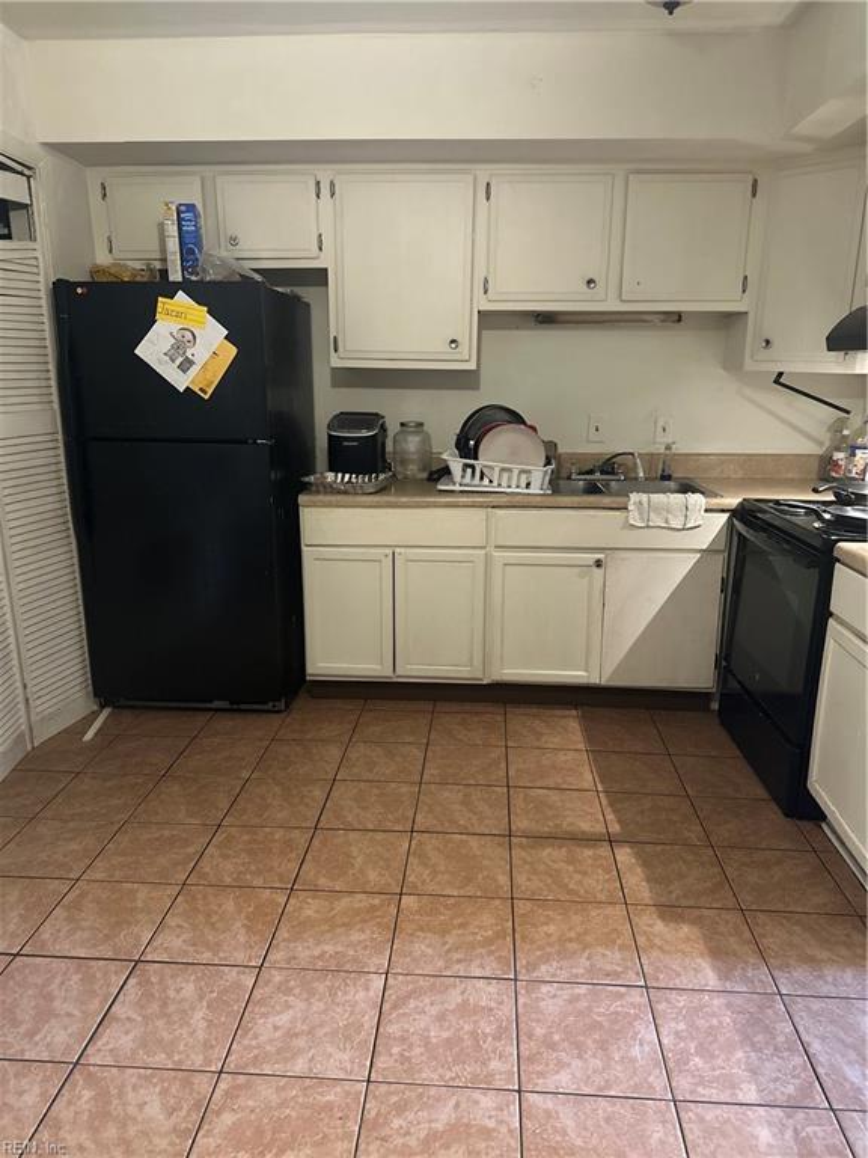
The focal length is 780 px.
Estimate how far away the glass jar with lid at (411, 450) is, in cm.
326.8
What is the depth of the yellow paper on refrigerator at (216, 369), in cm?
265.9
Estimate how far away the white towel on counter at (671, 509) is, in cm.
280.7
